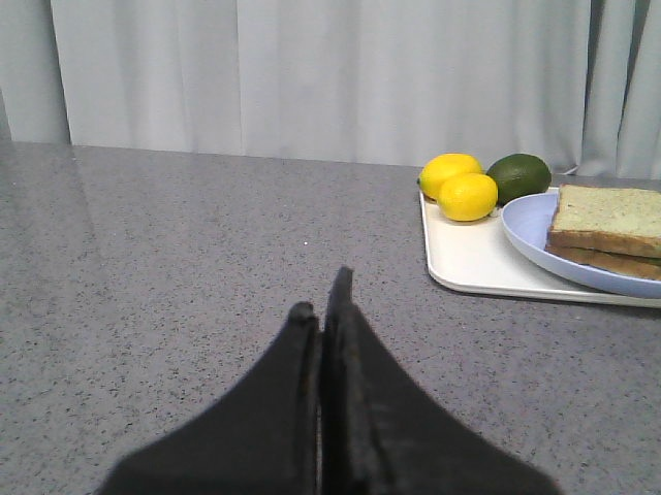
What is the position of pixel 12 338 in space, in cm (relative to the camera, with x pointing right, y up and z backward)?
(-26.0, -9.3, -41.7)

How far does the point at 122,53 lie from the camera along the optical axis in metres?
0.780

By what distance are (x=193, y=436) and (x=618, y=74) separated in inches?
31.84

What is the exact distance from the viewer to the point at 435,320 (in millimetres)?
449

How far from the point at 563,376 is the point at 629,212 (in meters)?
0.216

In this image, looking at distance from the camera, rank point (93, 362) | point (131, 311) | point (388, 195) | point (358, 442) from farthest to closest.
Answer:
point (388, 195) → point (131, 311) → point (93, 362) → point (358, 442)

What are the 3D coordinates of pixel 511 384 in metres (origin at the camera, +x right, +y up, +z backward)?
(0.135, -0.120, -0.382)

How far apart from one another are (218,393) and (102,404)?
7.9 centimetres

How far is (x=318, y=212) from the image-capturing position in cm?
64.6

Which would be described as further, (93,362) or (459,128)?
(459,128)

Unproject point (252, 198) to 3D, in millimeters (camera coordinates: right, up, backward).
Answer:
(-106, 35, -681)

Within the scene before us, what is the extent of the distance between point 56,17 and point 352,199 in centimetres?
52.7

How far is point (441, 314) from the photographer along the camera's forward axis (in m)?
0.457

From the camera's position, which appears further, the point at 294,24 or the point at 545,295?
the point at 294,24

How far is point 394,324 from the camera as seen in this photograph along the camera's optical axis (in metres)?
0.442

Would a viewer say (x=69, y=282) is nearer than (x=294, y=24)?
Yes

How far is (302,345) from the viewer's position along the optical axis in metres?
0.100

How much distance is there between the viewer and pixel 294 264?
0.530 m

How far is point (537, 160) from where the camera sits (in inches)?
25.66

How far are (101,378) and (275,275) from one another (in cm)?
18.5

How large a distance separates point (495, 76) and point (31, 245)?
63.8 cm

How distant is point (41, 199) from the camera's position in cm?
66.1

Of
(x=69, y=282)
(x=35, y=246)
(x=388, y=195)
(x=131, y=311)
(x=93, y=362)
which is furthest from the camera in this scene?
(x=388, y=195)
